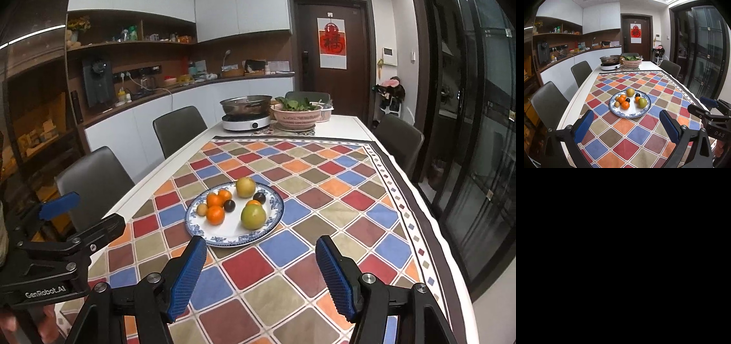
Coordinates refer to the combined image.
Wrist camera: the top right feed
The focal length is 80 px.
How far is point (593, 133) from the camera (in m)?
0.26
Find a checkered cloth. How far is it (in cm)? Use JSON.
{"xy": [640, 139], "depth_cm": 24.4}
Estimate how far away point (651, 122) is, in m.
0.31
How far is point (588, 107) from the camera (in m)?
0.40
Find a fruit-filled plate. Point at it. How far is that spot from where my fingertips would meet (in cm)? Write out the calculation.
Where the fingertips would meet: pixel (626, 108), depth: about 13.1 cm
Fruit-filled plate: pixel (634, 113), depth: about 34.8 cm
Ahead = object depth - fingertip depth = 34.8 - 13.1 = 21.7 cm
Right of the fingertips: about 3.4 cm
Down from the fingertips: about 8.4 cm
Total distance = sqrt(ahead^2 + right^2 + down^2) = sqrt(21.7^2 + 3.4^2 + 8.4^2) = 23.5 cm
